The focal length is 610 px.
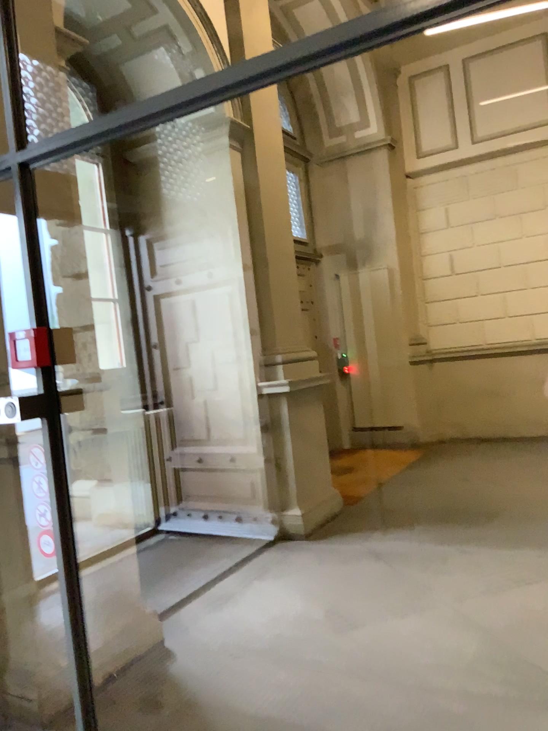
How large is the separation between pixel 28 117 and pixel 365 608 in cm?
308

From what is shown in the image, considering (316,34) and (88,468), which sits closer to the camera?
(316,34)

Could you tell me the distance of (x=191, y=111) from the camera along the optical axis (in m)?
1.77

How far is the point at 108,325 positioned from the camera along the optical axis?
11.3 feet

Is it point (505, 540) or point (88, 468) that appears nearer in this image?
point (88, 468)

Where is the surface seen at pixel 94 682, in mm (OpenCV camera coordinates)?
(-885, 1560, 2973)

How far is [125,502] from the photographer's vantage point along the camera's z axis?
133 inches

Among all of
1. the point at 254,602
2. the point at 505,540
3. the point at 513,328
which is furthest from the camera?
the point at 505,540

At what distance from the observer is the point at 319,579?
162 inches

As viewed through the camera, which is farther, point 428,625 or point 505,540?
point 505,540

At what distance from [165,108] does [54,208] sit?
5.81ft

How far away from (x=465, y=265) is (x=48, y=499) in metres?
1.61

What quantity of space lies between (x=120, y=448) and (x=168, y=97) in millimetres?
2041

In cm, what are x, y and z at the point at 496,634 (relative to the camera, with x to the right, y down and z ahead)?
(114, 139, 313)

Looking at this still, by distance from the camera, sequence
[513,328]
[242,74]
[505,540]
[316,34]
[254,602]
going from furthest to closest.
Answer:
[505,540], [254,602], [242,74], [316,34], [513,328]

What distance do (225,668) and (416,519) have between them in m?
2.39

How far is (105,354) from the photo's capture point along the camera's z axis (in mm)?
3379

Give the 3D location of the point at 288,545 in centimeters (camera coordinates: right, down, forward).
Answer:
(10, 144, 481)

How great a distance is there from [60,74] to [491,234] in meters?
2.94

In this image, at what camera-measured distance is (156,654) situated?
3.30m

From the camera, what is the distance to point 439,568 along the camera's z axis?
13.3ft

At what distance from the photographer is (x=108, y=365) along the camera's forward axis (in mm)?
3354

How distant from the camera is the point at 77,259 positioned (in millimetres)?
3422
